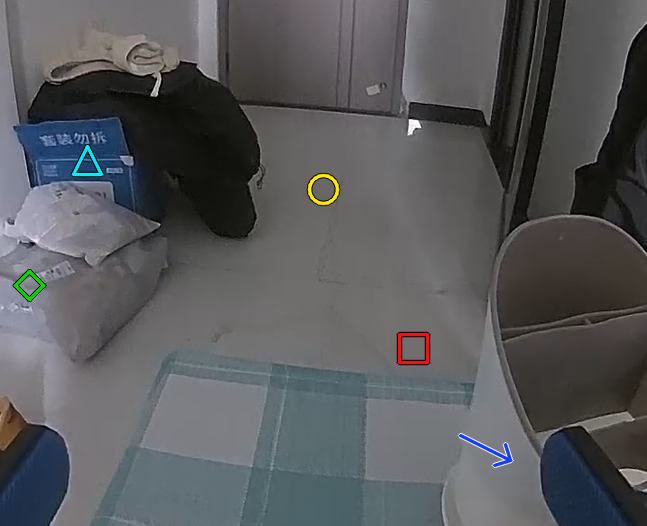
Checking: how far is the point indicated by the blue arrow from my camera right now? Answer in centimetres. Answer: Roughly 22.0 centimeters
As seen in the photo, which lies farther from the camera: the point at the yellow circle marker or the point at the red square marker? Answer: The point at the yellow circle marker
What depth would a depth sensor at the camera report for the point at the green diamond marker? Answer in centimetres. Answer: Roughly 99.2 centimeters
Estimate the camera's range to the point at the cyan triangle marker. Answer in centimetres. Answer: Roughly 119.9 centimeters
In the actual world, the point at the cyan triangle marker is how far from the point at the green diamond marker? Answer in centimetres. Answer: Roughly 35.3 centimeters
